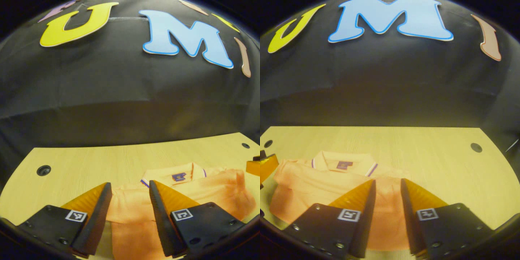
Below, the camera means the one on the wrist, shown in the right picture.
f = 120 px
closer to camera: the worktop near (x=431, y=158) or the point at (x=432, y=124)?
worktop near (x=431, y=158)
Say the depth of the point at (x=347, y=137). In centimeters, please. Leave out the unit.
36.1
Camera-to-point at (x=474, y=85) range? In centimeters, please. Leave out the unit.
30.6
